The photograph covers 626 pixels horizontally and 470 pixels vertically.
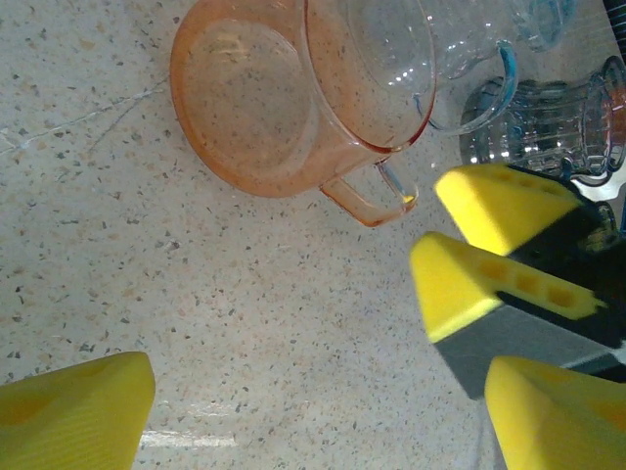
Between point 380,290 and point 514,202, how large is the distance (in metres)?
0.119

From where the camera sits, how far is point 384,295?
0.922 ft

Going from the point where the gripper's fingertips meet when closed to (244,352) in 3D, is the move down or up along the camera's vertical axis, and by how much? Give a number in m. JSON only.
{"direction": "down", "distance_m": 0.031}

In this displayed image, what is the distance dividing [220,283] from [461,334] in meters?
0.119

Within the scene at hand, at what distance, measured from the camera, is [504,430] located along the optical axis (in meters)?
0.084

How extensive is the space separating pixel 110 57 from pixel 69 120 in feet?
0.108

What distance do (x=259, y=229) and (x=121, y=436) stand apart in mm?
139

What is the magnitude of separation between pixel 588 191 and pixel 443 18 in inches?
12.71

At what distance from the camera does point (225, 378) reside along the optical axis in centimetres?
20.2

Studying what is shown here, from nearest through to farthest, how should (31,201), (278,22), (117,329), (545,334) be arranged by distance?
(545,334)
(31,201)
(117,329)
(278,22)

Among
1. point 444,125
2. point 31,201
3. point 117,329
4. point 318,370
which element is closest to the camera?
point 31,201

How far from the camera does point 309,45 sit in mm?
226

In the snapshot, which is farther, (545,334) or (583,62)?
(583,62)

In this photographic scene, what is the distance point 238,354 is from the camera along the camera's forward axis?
20.6 cm

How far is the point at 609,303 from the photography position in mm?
132

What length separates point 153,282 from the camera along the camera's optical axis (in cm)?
17.6

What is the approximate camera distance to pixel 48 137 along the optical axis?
0.487ft

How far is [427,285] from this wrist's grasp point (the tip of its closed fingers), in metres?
0.072

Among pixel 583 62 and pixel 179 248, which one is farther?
pixel 583 62

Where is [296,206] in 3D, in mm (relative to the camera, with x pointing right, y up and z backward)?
(-10, 17, -227)

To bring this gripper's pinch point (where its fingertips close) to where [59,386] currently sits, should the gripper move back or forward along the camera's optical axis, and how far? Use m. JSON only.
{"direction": "back", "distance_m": 0.021}

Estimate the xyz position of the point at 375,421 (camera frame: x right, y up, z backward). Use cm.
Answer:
(4.6, -13.8, -28.1)

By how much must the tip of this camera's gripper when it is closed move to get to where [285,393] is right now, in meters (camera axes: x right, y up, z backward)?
(-0.018, -0.061, -0.134)

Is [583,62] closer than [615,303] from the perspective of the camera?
No

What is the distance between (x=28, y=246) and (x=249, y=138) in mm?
112

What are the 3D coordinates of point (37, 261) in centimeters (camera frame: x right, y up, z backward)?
(-10.8, -1.1, -14.8)

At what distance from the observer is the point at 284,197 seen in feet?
0.724
